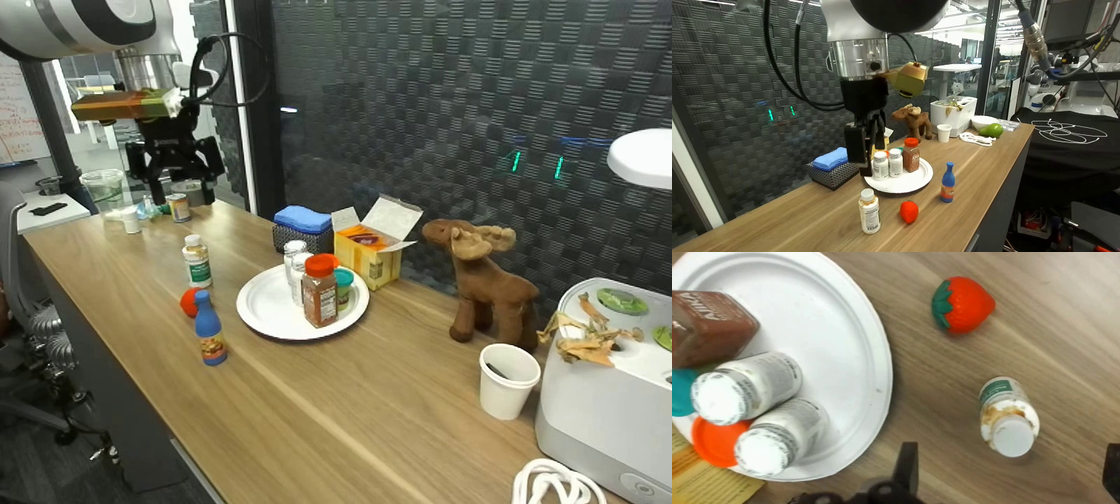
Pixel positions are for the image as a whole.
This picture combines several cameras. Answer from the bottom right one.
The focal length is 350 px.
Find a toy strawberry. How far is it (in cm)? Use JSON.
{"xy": [968, 304], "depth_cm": 25.9}
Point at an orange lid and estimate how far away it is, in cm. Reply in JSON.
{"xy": [719, 443], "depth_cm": 29.4}
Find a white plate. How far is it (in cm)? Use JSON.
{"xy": [845, 352], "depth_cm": 31.6}
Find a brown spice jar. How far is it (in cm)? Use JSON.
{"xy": [707, 327], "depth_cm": 25.1}
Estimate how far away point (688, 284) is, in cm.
29.2
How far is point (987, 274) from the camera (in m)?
0.291
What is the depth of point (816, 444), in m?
0.339
